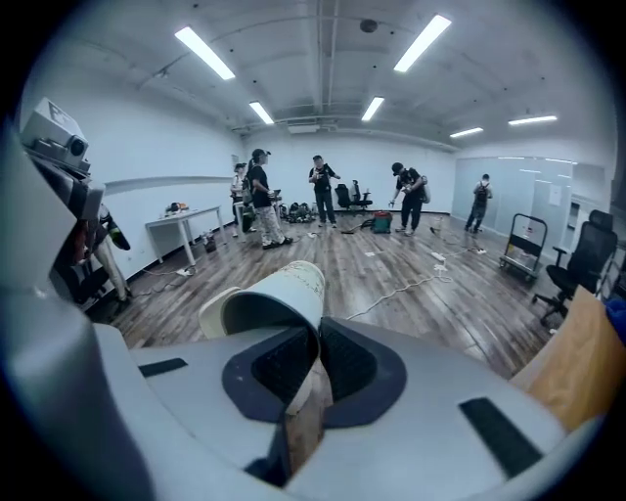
<question>Give me the range from the camera to the spot at (444, 194).
1) 0.7 m
2) 4.6 m
3) 1.3 m
4) 2.4 m</question>
<answer>2) 4.6 m</answer>
<question>At what distance from the camera does the spot at (342, 157) appear?
1) 4.5 m
2) 9.7 m
3) 0.9 m
4) 2.0 m</question>
<answer>1) 4.5 m</answer>
<question>Checking: how far is the spot at (291, 248) from my camera right now?
1) 3.3 m
2) 2.3 m
3) 1.6 m
4) 4.7 m</question>
<answer>2) 2.3 m</answer>
